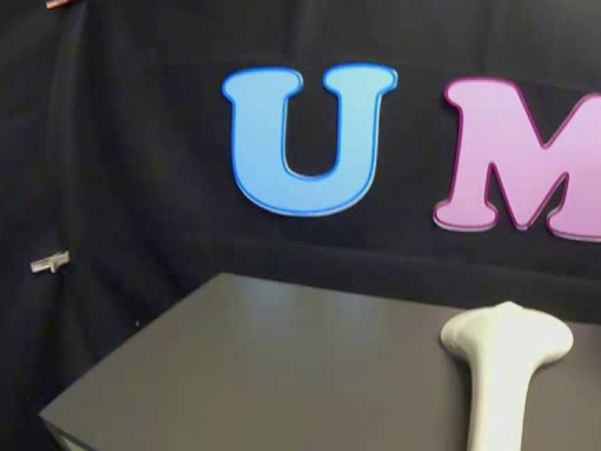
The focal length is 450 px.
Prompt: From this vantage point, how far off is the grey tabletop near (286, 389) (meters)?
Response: about 0.353 metres

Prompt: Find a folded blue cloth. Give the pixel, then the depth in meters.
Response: The camera can't see the folded blue cloth from here.

